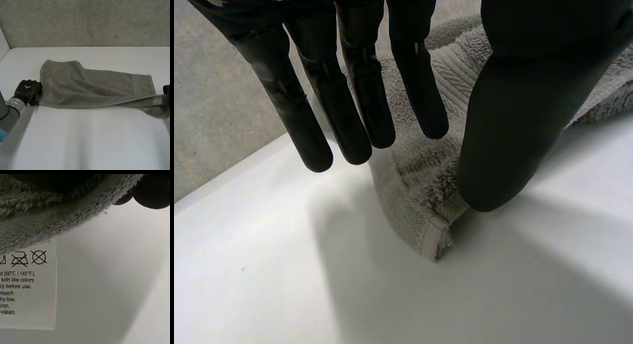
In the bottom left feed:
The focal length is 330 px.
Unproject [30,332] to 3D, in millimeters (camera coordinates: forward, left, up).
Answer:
(161, 25, -34)

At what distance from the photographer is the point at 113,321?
0.622 ft

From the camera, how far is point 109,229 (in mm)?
236

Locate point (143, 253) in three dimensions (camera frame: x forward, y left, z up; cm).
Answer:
(24.0, -4.4, 0.4)

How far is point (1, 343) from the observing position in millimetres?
152

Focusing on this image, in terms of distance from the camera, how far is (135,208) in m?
0.274

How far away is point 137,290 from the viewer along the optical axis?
0.215 metres

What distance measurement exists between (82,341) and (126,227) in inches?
4.19

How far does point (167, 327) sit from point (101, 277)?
5.4cm

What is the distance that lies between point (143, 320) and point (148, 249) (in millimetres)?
65

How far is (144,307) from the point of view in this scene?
0.209 m

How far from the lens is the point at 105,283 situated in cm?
20.4

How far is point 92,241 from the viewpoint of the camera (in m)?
0.219

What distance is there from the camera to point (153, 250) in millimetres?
249

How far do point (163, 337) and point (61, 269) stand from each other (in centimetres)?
7.6

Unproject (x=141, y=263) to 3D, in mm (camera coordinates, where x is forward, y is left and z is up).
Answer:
(233, -41, -3)
